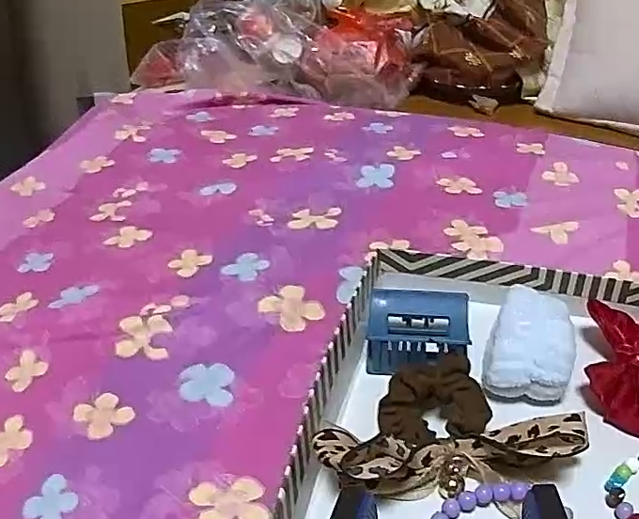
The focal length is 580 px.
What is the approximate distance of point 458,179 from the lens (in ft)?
1.931

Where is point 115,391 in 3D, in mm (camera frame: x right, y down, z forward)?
(-138, 81, 360)

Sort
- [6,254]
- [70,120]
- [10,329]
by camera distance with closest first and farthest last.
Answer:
[10,329] < [6,254] < [70,120]

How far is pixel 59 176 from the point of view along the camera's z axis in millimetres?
652

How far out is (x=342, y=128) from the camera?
0.725 metres

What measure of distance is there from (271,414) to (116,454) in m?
0.098

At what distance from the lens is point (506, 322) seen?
0.326 metres

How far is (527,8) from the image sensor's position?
88.8 cm

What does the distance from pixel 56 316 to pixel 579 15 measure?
0.924 m

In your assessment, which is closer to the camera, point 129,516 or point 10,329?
point 129,516

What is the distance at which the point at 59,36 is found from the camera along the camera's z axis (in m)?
1.472

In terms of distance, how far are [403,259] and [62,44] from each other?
59.04 inches

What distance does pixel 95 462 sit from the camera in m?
0.312

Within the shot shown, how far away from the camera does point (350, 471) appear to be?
0.797ft

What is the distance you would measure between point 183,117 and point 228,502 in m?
0.610

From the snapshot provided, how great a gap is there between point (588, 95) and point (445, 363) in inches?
28.59

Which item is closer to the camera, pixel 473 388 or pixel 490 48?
pixel 473 388

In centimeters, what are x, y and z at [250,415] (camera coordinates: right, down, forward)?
(-4.3, 9.0, 33.4)

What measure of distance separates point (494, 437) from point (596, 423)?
0.079 meters

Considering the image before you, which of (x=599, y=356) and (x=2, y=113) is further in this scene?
(x=2, y=113)

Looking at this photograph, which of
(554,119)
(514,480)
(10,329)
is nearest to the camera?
(514,480)

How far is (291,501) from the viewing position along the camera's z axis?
249 mm

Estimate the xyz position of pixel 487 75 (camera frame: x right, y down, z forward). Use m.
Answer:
(0.254, -0.302, 0.872)
